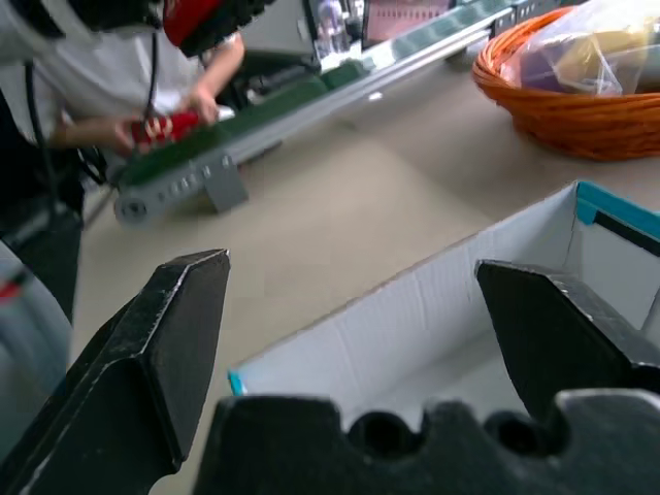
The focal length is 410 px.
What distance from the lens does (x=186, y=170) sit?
44.3 cm

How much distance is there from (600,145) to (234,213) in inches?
15.05

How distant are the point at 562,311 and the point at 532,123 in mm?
398

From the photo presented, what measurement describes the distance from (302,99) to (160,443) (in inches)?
18.90

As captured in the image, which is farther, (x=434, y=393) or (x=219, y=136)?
(x=219, y=136)

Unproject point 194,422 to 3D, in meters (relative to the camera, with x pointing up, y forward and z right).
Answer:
(-0.032, 0.073, -0.024)

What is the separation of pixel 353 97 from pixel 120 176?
29.7 cm

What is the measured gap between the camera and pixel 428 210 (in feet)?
1.29

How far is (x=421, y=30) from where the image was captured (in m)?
0.58

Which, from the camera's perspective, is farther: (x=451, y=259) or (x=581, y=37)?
(x=581, y=37)

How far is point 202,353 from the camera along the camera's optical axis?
80 mm

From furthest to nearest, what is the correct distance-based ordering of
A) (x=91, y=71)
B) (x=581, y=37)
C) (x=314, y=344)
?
(x=91, y=71)
(x=581, y=37)
(x=314, y=344)

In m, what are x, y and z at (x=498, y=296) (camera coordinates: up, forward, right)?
(-0.012, 0.096, 0.041)

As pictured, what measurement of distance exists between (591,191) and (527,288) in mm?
186

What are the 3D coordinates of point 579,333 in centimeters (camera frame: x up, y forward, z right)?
(-1.4, 6.7, 4.2)

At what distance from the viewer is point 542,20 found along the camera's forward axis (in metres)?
0.49

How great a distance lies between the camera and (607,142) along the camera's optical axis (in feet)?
1.18

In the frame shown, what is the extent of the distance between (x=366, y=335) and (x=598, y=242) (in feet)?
0.48

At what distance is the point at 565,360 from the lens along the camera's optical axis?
0.07 m

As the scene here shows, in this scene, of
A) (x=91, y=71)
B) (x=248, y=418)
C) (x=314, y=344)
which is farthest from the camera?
(x=91, y=71)

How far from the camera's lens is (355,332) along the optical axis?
0.23m

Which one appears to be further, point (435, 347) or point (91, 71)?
point (91, 71)

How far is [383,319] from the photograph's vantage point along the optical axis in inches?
9.03
